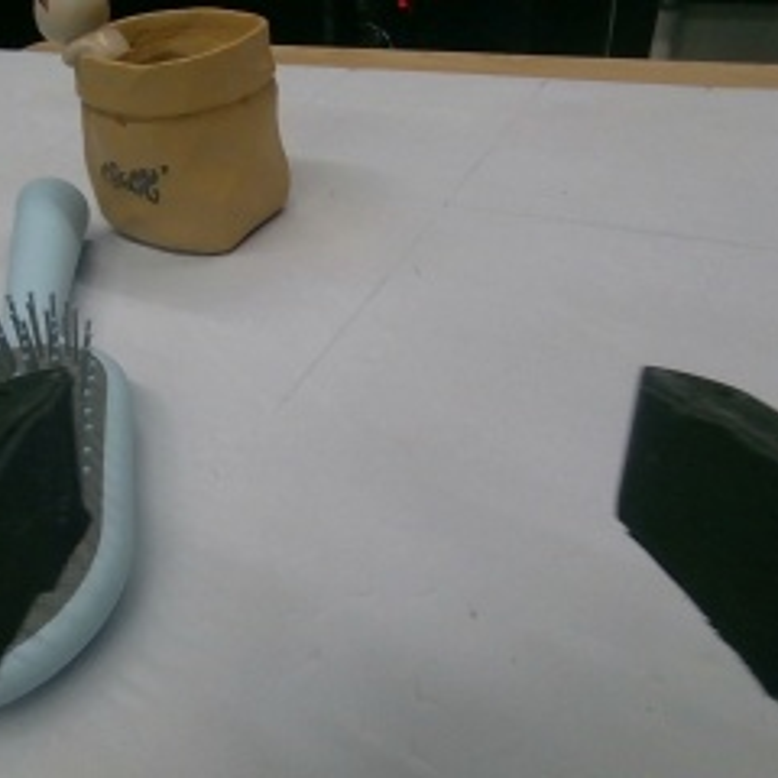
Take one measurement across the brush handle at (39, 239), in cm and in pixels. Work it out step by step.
Real span ≈ 2.4 cm
Opposite edges: (15, 236), (79, 246)
Span in pixels = √((79 - 15)² + (246 - 236)²) = 65 px
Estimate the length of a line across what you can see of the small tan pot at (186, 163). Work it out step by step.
Real span ≈ 7.6 cm
Opposite edges: (87, 145), (277, 121)
Span in pixels = √((277 - 87)² + (145 - 121)²) = 192 px
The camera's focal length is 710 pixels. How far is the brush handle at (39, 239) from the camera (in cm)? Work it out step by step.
Distance from the camera = focal length · real span / span in pixels = 710 · 2.4 / 65 = 26.2 cm
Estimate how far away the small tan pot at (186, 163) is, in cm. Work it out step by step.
Distance from the camera = focal length · real span / span in pixels = 710 · 7.6 / 192 = 28.1 cm
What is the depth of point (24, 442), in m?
0.080
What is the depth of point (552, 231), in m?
0.270
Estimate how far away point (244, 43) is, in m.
0.248
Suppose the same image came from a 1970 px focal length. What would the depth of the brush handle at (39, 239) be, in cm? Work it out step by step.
Distance from the camera = focal length · real span / span in pixels = 1970 · 2.4 / 65 = 72.7 cm
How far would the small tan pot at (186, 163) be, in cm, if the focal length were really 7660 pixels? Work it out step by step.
Distance from the camera = focal length · real span / span in pixels = 7660 · 7.6 / 192 = 303.2 cm
